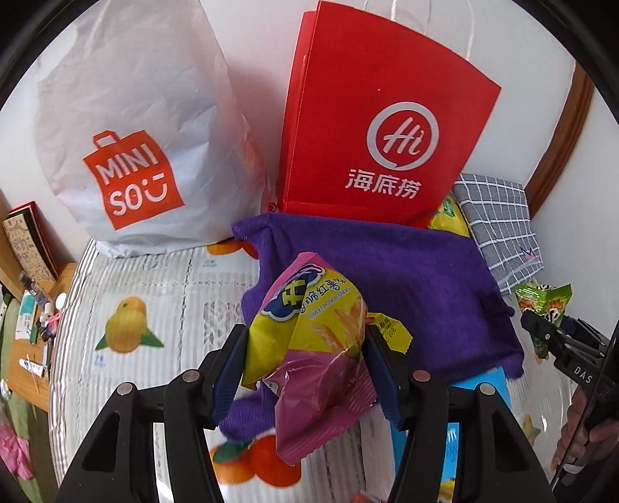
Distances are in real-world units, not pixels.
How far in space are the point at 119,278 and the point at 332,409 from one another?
26.9cm

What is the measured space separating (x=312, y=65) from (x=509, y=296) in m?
0.464

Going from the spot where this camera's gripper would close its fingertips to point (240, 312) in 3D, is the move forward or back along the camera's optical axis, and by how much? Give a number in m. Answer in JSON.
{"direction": "forward", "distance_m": 0.097}

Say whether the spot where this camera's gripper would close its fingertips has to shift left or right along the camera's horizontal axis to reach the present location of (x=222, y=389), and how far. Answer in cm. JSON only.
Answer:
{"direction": "left", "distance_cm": 3.0}

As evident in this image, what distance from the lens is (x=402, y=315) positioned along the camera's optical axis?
0.835 feet

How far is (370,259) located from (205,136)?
0.770ft

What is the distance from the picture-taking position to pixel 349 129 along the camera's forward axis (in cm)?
19.7

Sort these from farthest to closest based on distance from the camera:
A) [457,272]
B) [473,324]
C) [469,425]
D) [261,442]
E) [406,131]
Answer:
[457,272] → [473,324] → [406,131] → [261,442] → [469,425]

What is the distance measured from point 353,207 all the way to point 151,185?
227 mm

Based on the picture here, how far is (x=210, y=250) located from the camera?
0.268 meters

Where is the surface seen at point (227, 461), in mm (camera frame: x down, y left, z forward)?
(159, 65, 141)

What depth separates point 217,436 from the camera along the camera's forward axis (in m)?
0.153

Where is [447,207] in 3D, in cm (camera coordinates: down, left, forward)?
(-10.2, -23.5, 33.4)

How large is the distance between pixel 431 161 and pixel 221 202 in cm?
23.9

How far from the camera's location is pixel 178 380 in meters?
0.069

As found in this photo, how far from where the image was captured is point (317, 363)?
0.305 ft

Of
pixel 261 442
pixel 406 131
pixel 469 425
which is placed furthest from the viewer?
pixel 406 131

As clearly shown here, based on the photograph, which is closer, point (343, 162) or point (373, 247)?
point (343, 162)

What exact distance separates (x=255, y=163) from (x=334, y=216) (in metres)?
0.116

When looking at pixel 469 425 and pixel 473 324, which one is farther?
pixel 473 324

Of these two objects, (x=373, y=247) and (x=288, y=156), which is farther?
(x=373, y=247)

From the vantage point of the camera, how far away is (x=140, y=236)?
0.210 meters

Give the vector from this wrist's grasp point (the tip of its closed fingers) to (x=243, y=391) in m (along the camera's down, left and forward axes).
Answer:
(0.063, 0.049, 0.036)

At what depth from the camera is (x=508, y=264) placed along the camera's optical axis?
1.016 feet

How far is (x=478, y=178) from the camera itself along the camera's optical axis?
0.347m

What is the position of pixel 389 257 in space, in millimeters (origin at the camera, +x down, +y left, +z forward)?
(-15, -113, 306)

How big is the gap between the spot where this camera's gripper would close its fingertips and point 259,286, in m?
0.093
